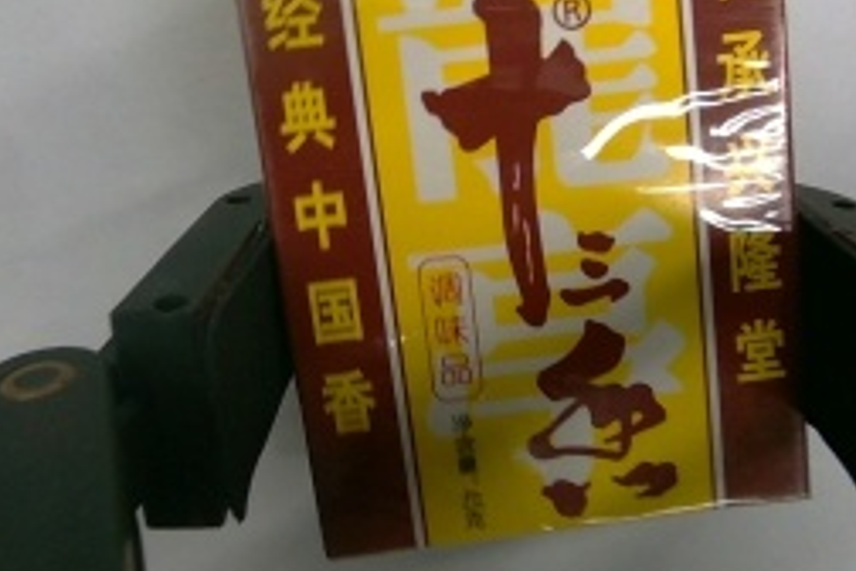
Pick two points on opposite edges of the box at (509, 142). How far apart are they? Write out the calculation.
Actual size ≈ 5.2 cm
Edge pixels: (266, 169), (786, 112)
Size in the image = √((786 − 266)² + (169 − 112)²) = 523 px
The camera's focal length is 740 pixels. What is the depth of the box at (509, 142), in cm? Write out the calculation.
Distance from the camera = focal length × actual size / size in the image = 740 × 5.2 / 523 = 7.4 cm
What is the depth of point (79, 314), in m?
0.109
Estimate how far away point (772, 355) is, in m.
0.078
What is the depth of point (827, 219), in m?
0.079
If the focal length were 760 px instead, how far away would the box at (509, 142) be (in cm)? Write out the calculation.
Distance from the camera = focal length × actual size / size in the image = 760 × 5.2 / 523 = 7.6 cm
